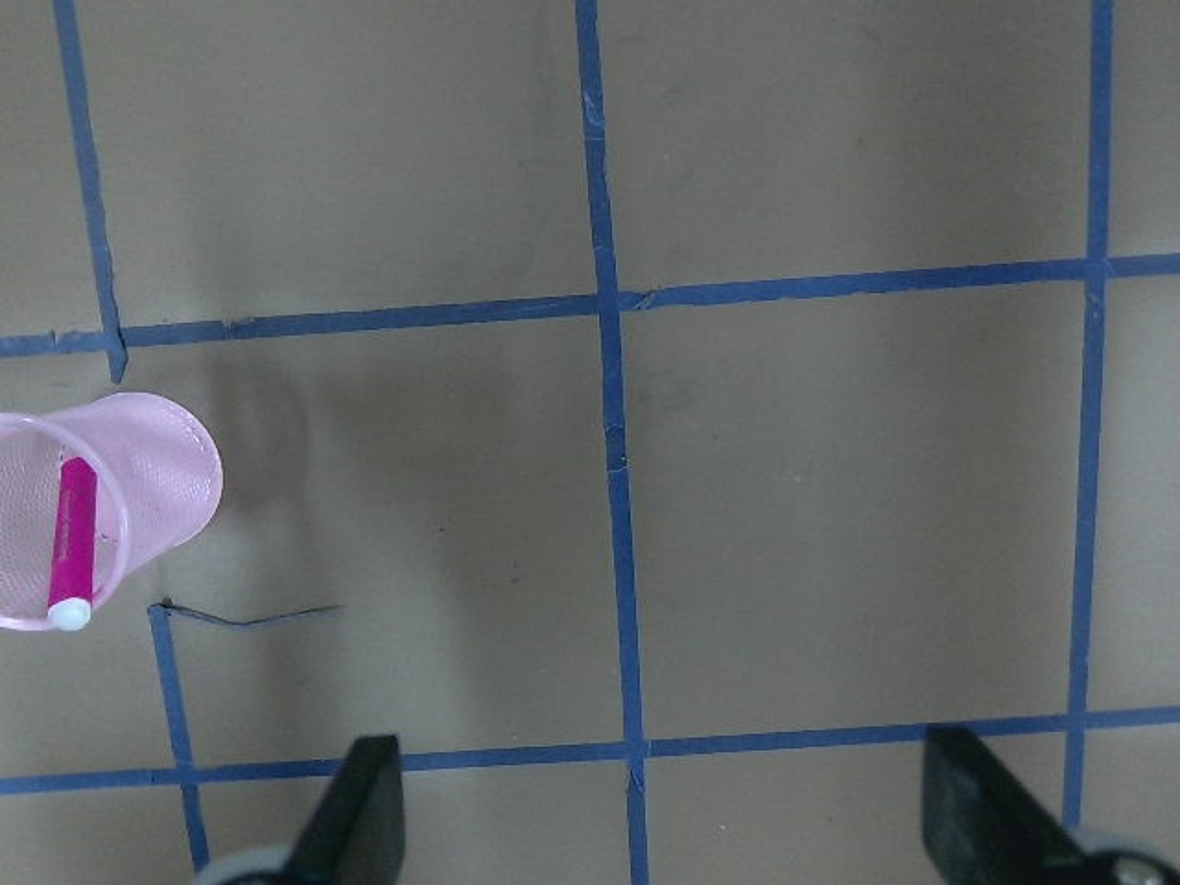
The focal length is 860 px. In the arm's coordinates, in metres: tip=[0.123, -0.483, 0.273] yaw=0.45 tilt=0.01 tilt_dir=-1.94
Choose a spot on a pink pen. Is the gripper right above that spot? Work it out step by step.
Pink pen: at (69, 546)
Going straight down, the gripper lands at: (624, 489)
Gap right in the image ≈ -0.230 m
Gap up in the image ≈ -0.003 m
Image right, in the arm's axes = (cos(yaw), sin(yaw)) = (cos(0.45), sin(0.45)) = (0.900, 0.435)
Image up, in the arm's axes = (-sin(yaw), cos(yaw)) = (-0.435, 0.900)
Move = gap right × image right + gap up × image up = -0.230 × (0.900, 0.435) + (-0.003) × (-0.435, 0.900) = (-0.206, -0.103) m
Goal = tip + move = (0.123, -0.483) + (-0.206, -0.103) = (-0.083, -0.586) m
Length of the move = √((-0.206)² + (-0.103)²) = 0.230 m
Lined up (within 0.02 m)? 0.230 ≥ 0.02, so no
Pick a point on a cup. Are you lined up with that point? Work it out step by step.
Cup: at (137, 482)
Going straight down, the gripper lands at: (624, 489)
Gap right in the image ≈ -0.204 m
Gap up in the image ≈ 0.022 m
Image right, in the arm's axes = (cos(yaw), sin(yaw)) = (cos(0.45), sin(0.45)) = (0.900, 0.435)
Image up, in the arm's axes = (-sin(yaw), cos(yaw)) = (-0.435, 0.900)
Move = gap right × image right + gap up × image up = -0.204 × (0.900, 0.435) + 0.022 × (-0.435, 0.900) = (-0.193, -0.069) m
Goal = tip + move = (0.123, -0.483) + (-0.193, -0.069) = (-0.070, -0.552) m
Length of the move = √((-0.193)² + (-0.069)²) = 0.205 m
Lined up (within 0.02 m)? 0.205 ≥ 0.02, so no
